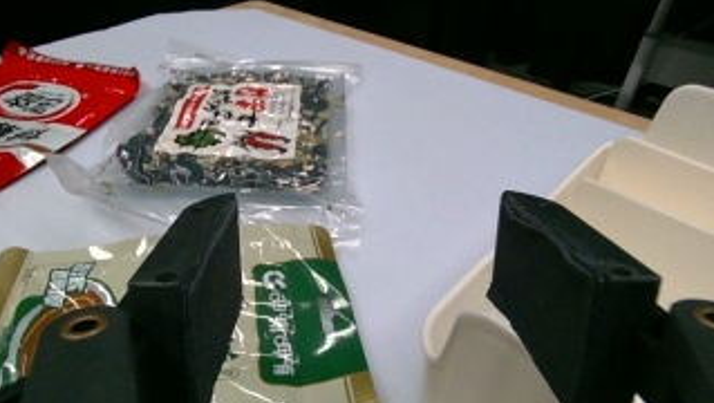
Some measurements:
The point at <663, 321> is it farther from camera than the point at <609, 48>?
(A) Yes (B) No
(B) No
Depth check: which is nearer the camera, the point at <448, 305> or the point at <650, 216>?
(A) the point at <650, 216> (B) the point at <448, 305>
(B) the point at <448, 305>
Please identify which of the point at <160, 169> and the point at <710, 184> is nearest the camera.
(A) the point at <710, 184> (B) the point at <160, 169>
(A) the point at <710, 184>
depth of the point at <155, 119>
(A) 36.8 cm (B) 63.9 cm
(A) 36.8 cm
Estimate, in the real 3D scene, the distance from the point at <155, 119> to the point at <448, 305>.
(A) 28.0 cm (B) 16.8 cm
(A) 28.0 cm
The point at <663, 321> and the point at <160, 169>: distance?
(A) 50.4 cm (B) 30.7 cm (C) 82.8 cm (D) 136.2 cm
(B) 30.7 cm
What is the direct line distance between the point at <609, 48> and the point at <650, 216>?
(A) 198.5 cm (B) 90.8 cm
(A) 198.5 cm
